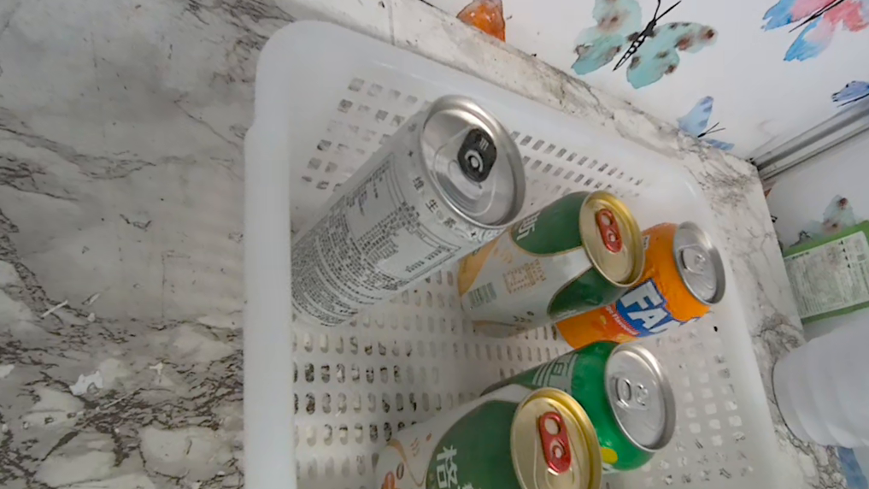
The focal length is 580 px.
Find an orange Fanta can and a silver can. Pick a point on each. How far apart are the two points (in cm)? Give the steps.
Orange Fanta can: at (676, 289), depth ≈ 35.7 cm
Silver can: at (437, 192), depth ≈ 21.1 cm
Gap across the image ≈ 14.7 cm
Depth gap = 35.7 - 21.1 = 14.6 cm
Total distance = √(gap across the image² + depth gap²) = √(14.7² + 14.6²) = 20.7 cm
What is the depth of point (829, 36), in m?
0.60
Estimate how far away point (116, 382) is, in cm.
26.1
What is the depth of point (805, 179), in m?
0.79
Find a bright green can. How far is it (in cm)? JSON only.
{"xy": [607, 374], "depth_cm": 28.6}
